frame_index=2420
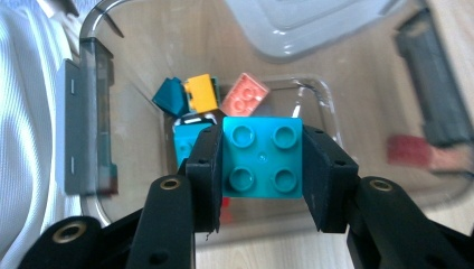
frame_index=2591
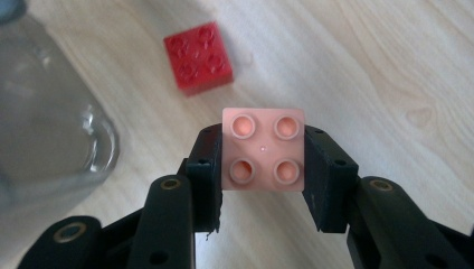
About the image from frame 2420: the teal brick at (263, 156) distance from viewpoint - 10 cm
